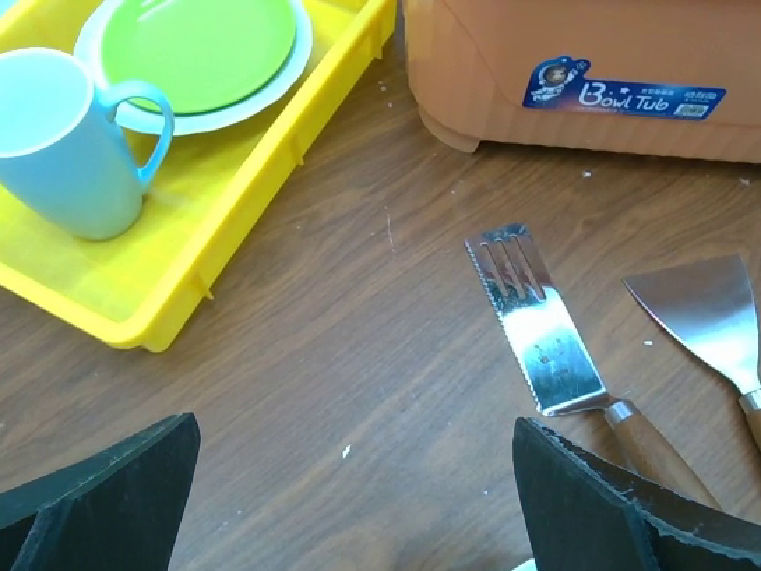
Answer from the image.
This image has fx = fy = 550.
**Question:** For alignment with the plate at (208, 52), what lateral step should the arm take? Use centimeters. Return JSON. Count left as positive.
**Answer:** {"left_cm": 12.2}

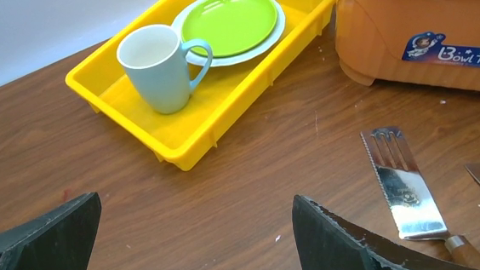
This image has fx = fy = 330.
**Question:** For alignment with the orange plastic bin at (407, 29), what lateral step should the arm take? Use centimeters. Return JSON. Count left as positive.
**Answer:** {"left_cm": -21.4}

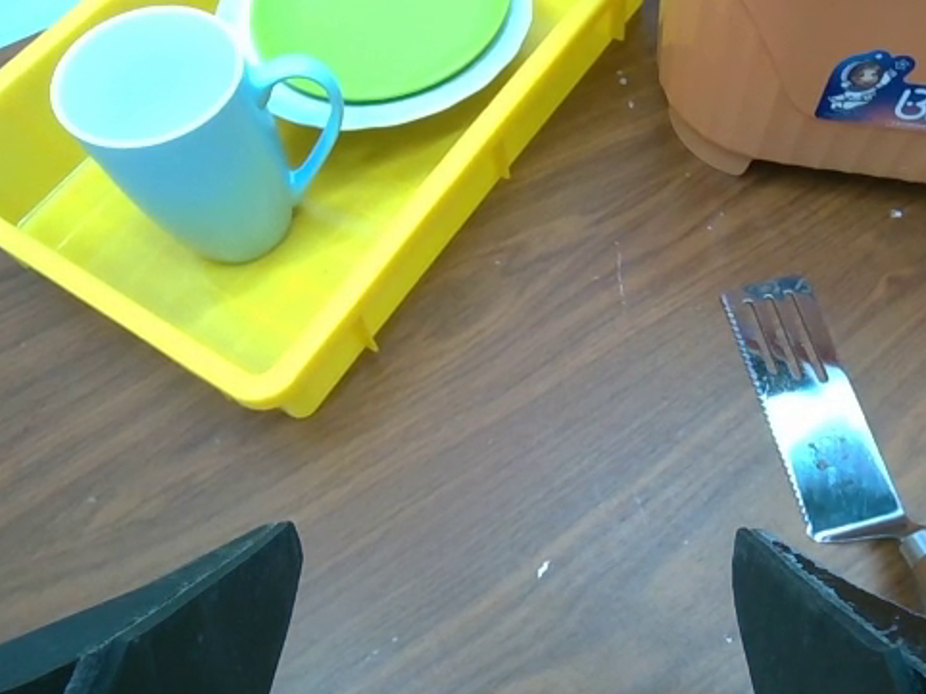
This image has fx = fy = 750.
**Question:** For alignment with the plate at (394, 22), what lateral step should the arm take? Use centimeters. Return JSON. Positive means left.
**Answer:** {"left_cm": 7.9}

